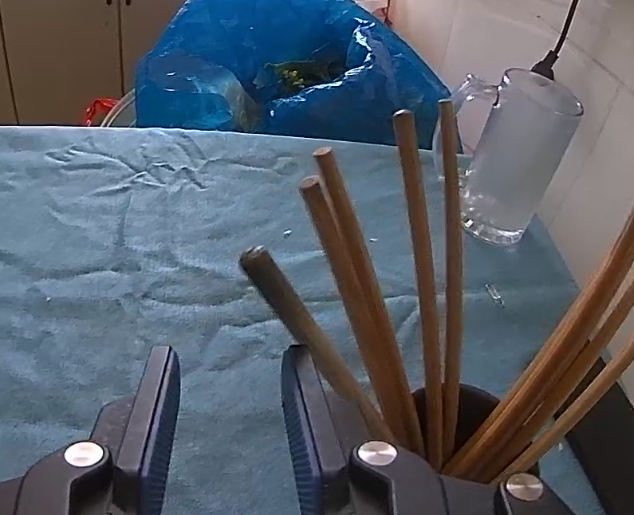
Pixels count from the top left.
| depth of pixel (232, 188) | 17.0 in |
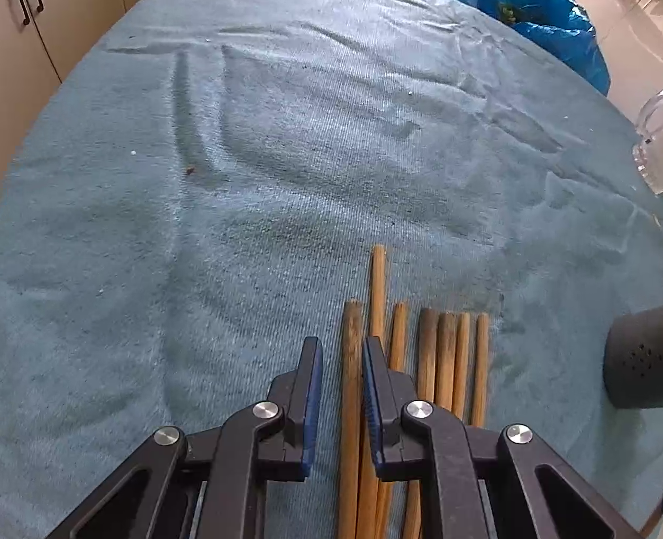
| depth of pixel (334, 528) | 4.4 in |
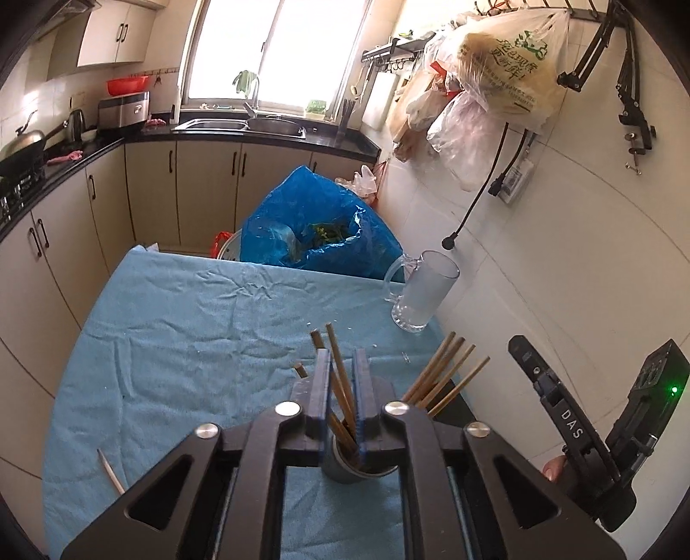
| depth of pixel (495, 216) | 21.2 in |
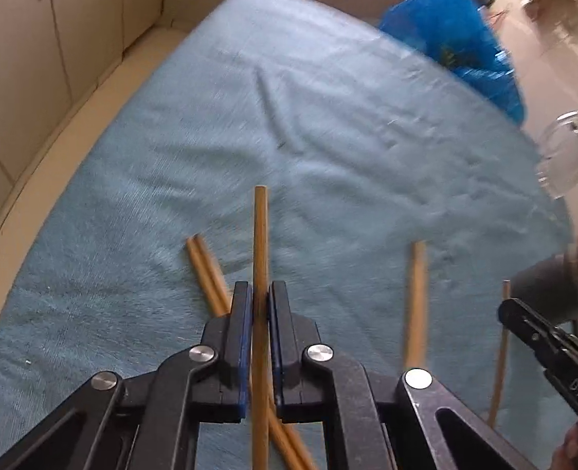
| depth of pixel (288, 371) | 3.0 in |
